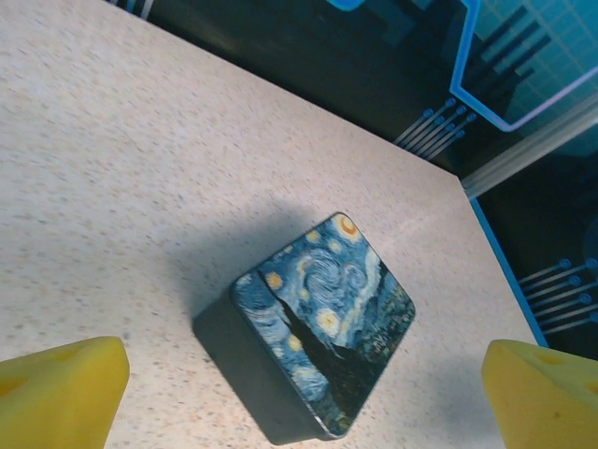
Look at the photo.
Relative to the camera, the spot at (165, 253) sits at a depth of 0.317 m.
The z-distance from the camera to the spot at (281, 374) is 0.240 m.
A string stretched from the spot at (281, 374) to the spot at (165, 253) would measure 0.150 m.
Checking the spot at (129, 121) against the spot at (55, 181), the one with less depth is the spot at (55, 181).
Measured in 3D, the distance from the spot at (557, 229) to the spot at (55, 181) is 0.859 m.
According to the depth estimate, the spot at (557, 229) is 0.742 m from the camera.
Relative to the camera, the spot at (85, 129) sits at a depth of 0.332 m.
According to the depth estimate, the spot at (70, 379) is 0.073 m from the camera.
